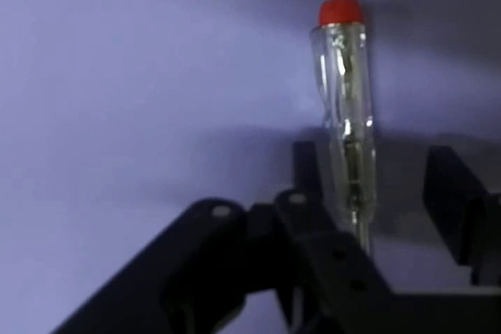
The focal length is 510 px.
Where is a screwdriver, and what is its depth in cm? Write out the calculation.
Pixel: (348, 96)
Edge pixels: (325, 128), (372, 124)
Apparent span = √((372 − 325)² + (128 − 124)²) = 47 px
True span ≈ 1.7 cm
Distance = focal length × true span ÷ apparent span = 510 × 1.7 ÷ 47 = 18.4 cm
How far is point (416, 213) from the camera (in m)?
0.188
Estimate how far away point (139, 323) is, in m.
0.085
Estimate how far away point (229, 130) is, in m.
0.186
